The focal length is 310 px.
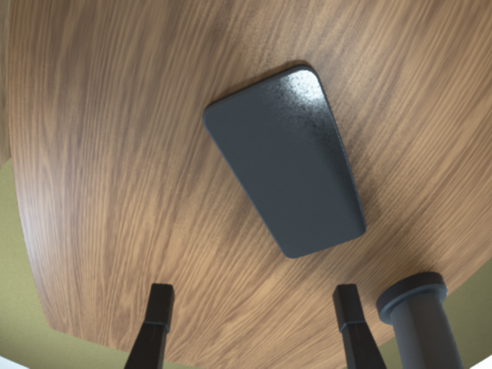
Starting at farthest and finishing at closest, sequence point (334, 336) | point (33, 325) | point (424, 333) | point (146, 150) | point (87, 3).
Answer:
point (33, 325), point (334, 336), point (424, 333), point (146, 150), point (87, 3)

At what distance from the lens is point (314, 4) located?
0.149 metres

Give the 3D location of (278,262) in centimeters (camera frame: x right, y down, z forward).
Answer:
(3.0, 7.0, 27.9)

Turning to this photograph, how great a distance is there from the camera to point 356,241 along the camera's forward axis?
0.265 meters

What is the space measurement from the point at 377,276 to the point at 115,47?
311 mm

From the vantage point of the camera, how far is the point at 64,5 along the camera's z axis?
140 mm

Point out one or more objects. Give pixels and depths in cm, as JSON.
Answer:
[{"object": "phone", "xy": [290, 160], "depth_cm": 20.2}]

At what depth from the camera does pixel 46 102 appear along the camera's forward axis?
0.178 m

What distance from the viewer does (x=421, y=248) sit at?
277mm

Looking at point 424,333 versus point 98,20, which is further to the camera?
point 424,333

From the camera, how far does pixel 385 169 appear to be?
21.7cm

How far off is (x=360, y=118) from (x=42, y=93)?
0.211m

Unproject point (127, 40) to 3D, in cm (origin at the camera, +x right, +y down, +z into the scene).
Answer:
(-6.7, -8.3, 15.8)

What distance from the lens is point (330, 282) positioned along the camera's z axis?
0.303 m

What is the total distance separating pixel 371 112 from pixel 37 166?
24.9cm

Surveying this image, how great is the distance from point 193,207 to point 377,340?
14.66 inches

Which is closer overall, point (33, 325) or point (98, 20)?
point (98, 20)

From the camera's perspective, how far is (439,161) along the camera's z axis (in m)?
0.213
